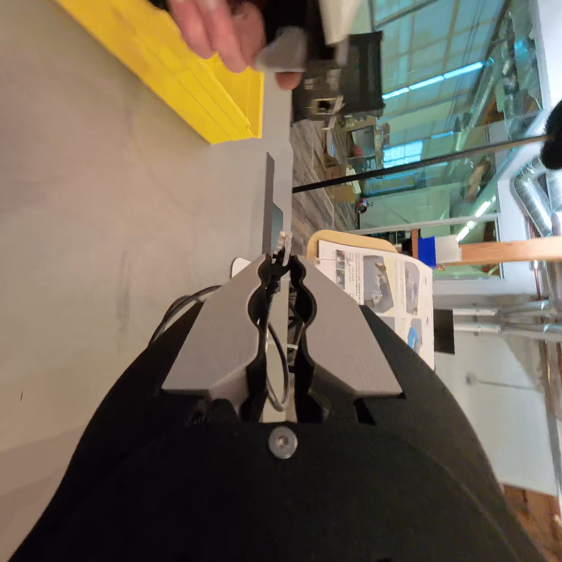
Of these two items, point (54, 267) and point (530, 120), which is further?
point (530, 120)

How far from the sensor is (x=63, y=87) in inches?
9.69

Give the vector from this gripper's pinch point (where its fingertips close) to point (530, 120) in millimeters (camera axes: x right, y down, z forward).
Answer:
(2585, -1650, 2288)

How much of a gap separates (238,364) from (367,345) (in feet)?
0.136

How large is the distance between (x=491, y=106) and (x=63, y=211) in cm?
657.8

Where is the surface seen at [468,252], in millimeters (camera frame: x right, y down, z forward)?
(1877, -286, 2360)

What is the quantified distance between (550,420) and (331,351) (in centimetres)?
521.4

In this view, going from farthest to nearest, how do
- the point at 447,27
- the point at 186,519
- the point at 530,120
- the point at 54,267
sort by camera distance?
the point at 447,27, the point at 530,120, the point at 54,267, the point at 186,519

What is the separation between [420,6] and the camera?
3.986 metres

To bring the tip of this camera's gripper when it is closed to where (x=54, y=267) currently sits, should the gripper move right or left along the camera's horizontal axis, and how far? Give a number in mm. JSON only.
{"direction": "left", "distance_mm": 226}

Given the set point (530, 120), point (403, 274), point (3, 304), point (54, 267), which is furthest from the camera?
point (530, 120)

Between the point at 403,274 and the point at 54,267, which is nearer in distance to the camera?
the point at 54,267

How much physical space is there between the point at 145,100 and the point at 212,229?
7.97 inches

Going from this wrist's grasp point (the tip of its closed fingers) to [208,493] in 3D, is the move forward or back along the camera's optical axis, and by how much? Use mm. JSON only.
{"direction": "back", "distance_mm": 110}

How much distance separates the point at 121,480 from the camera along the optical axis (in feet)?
0.145

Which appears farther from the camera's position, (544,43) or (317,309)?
(544,43)

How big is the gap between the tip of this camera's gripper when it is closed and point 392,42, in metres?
6.636

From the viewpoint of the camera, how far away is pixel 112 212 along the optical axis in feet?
0.940

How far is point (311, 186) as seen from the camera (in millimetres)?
1963

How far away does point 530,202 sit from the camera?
2.852m

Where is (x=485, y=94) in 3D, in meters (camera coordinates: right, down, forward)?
(3.949, -3.615, 4.560)

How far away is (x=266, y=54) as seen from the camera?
17.4cm

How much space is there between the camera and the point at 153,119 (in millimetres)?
340

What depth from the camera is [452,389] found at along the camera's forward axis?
148.89 inches

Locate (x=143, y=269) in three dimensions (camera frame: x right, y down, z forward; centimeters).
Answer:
(-18.6, -1.6, 32.0)

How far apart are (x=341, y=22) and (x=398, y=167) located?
74.96 inches

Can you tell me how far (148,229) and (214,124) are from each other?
21.1 cm
